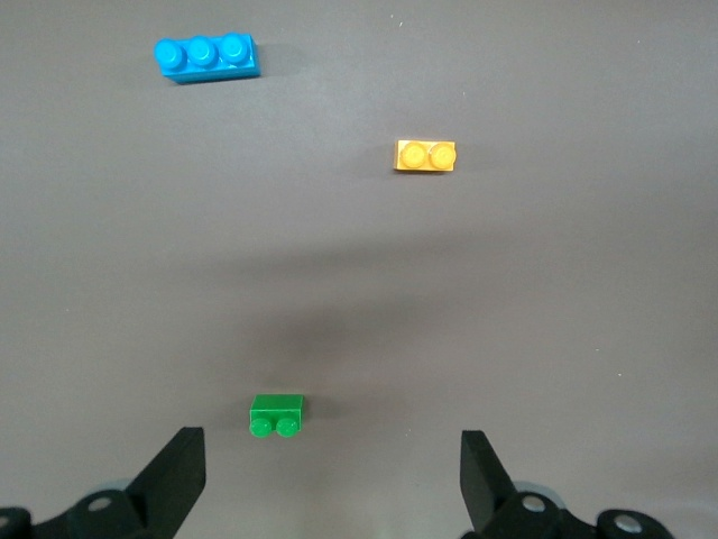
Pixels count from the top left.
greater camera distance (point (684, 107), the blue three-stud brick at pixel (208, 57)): point (684, 107)
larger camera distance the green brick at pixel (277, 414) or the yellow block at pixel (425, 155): the green brick
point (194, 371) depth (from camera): 55.2 cm
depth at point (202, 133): 48.4 cm
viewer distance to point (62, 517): 10.4 cm
